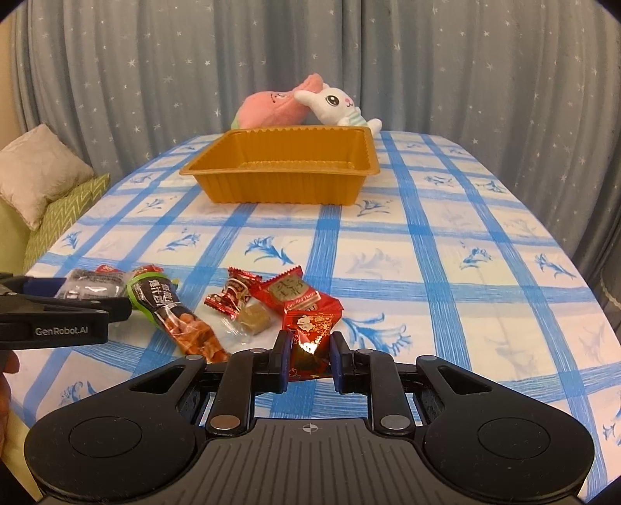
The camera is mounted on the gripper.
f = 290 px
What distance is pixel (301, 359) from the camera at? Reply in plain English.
Seen from the camera, pixel (301, 359) lies at a depth of 13.1 centimeters.
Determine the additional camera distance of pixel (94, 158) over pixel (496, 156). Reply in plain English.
The depth of pixel (94, 158) exceeds that of pixel (496, 156) by 16.7 centimeters.
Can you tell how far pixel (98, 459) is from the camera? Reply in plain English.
Pixel (98, 459) is at a depth of 3.6 centimeters.
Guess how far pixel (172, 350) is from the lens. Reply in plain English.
Measured from the camera, pixel (172, 350) is 21.1 centimeters away.
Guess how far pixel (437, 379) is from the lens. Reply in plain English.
The estimated depth of pixel (437, 379) from the camera is 7.2 centimeters.
